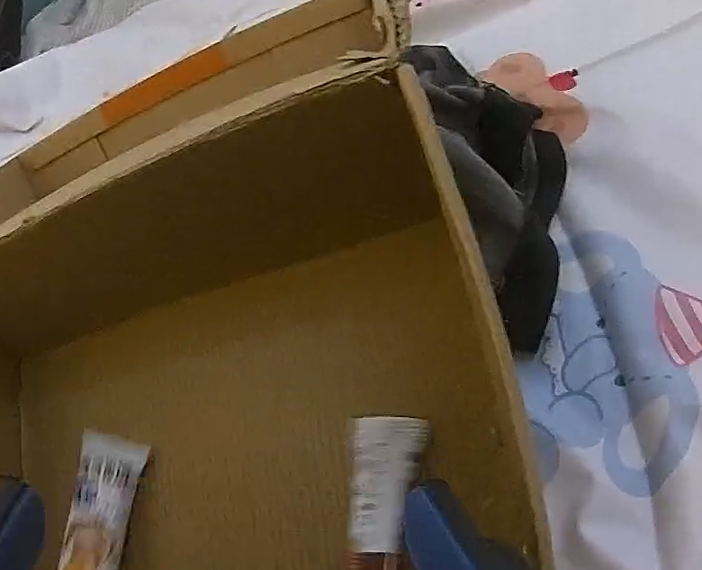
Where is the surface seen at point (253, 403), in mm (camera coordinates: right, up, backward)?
(-44, -54, -247)

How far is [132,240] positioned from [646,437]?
8.86 inches

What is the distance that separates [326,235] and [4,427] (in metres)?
0.219

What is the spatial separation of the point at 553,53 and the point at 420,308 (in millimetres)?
202

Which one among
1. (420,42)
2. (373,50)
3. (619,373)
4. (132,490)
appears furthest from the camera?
(420,42)

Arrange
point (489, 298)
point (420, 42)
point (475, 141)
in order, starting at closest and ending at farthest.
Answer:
point (489, 298) → point (475, 141) → point (420, 42)

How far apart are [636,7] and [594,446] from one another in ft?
0.911

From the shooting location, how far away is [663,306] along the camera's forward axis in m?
0.210

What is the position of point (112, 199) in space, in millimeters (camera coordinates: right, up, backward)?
(-88, 34, -194)

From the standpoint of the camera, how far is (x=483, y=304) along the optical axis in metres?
0.133

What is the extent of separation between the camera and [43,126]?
1.719 ft

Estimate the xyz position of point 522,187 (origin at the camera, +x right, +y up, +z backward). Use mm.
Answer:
(86, 48, -263)

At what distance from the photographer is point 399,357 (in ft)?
0.777

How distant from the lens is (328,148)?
7.70 inches

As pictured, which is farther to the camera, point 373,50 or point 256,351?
point 373,50

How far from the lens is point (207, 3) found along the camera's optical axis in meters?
0.646

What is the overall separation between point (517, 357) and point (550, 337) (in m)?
0.018

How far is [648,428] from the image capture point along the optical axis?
19.0 centimetres

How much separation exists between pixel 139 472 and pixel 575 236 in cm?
23.9

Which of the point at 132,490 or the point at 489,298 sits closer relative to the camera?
the point at 489,298

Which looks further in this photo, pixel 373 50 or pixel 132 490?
pixel 373 50

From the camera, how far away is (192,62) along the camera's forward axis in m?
0.332

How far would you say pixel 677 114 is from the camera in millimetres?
249
